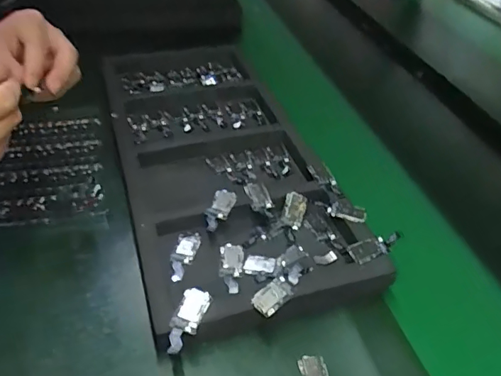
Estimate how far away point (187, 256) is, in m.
0.465
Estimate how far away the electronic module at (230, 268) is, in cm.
45.5
